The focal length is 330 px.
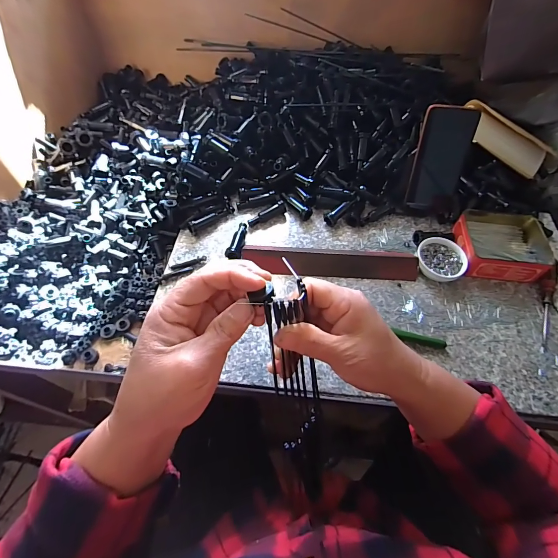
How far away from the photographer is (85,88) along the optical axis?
0.660 m

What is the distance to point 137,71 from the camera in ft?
2.294

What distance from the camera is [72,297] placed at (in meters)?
0.478

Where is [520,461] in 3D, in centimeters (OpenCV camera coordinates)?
(20.1, 15.0, 27.3)

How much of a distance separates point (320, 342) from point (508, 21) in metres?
0.597

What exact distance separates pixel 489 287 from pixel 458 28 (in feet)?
1.528

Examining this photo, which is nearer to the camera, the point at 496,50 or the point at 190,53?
the point at 496,50

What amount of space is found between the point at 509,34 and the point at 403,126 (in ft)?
0.668

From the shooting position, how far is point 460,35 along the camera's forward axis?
1.783 feet

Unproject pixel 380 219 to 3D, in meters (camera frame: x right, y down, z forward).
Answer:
(0.178, -0.106, 0.558)

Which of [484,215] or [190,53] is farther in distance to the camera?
[190,53]

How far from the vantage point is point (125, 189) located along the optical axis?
540 millimetres

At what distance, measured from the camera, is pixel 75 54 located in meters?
0.622

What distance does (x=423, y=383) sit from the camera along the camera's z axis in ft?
0.860

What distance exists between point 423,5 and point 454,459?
69.6 centimetres

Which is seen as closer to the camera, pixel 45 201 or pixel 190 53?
pixel 45 201

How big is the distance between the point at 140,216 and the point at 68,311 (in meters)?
0.163

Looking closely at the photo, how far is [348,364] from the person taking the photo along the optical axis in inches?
9.61

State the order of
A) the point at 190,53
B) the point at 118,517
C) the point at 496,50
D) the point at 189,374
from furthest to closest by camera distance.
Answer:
1. the point at 190,53
2. the point at 496,50
3. the point at 118,517
4. the point at 189,374

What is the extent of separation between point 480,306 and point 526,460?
9.65 inches

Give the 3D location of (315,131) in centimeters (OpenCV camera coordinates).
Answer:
(7.0, -27.4, 58.8)

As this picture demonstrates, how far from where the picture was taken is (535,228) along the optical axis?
49.8cm

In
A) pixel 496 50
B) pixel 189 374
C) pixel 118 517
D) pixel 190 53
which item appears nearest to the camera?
pixel 189 374
